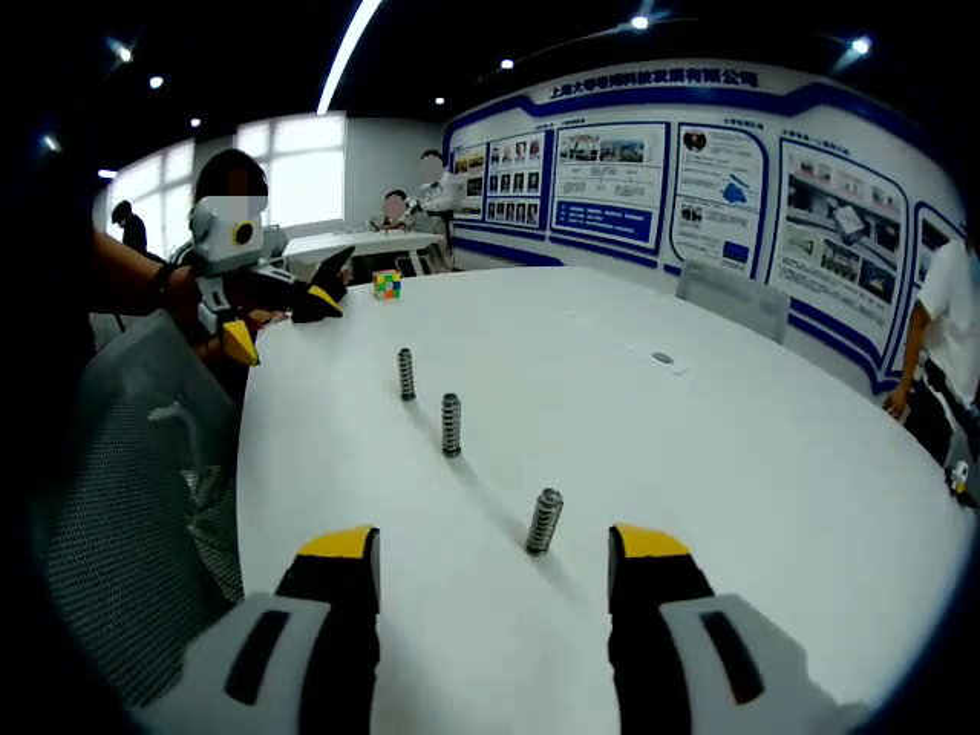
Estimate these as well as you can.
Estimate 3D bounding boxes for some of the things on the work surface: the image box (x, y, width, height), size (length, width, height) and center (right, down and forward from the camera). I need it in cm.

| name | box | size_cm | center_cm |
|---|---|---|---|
| metal spring | [525, 488, 39, 68] | [1.4, 0.8, 5.8] | [3.2, 9.8, 17.8] |

